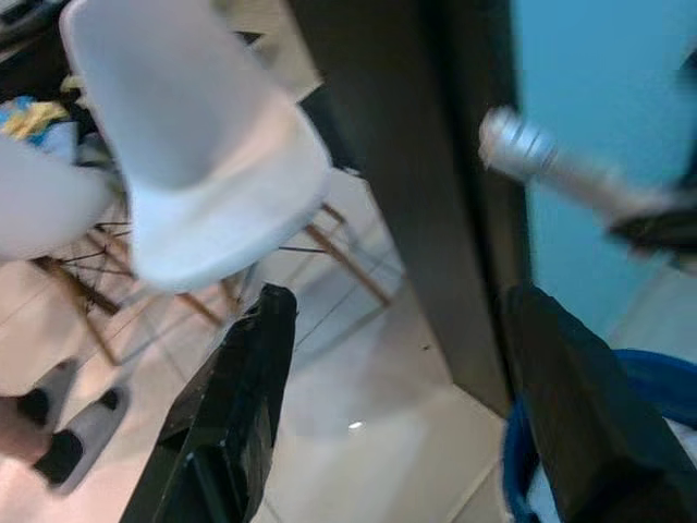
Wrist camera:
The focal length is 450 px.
The distance from the camera to pixel (101, 446) is 42.7 inches.
Looking through the camera, pixel (76, 451) is about 41.0 inches away.
Comparing pixel (530, 295) and pixel (600, 377), the more distant object is pixel (530, 295).
Seen from the camera, pixel (232, 308) lies further off than pixel (294, 217) by about 7.9 inches.
As far as I can tell, pixel (488, 245) is 16.5 inches from the camera.
